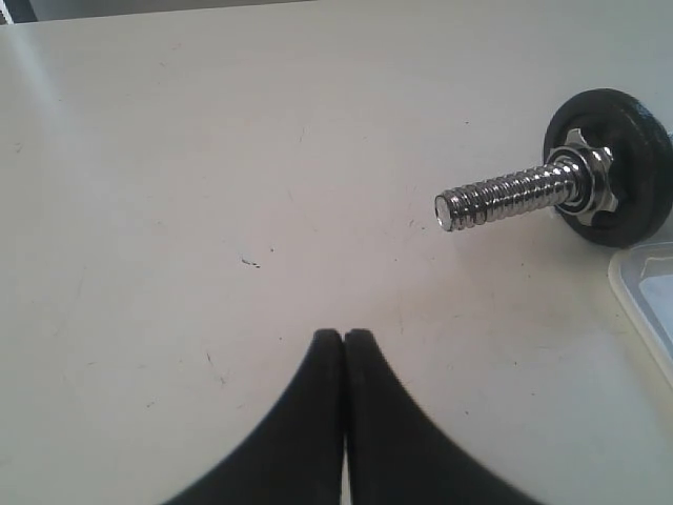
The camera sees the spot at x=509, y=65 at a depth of 19.7 inches.
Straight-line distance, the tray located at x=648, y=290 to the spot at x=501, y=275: 3.1 inches.
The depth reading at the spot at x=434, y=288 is 11.7 inches.
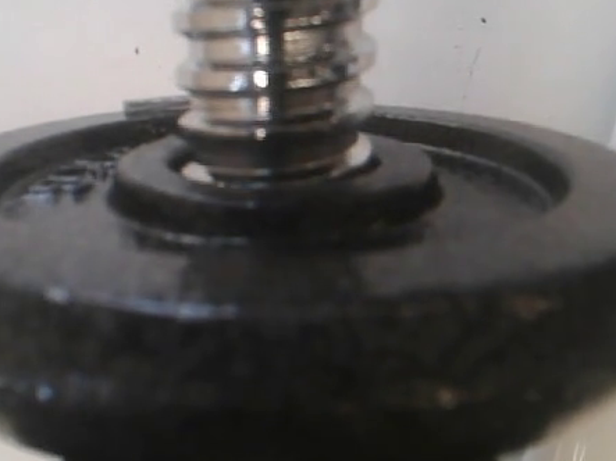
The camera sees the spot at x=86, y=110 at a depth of 7.1 inches.
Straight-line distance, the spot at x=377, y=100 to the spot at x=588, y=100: 2.2 inches.
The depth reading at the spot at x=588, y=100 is 7.3 inches.
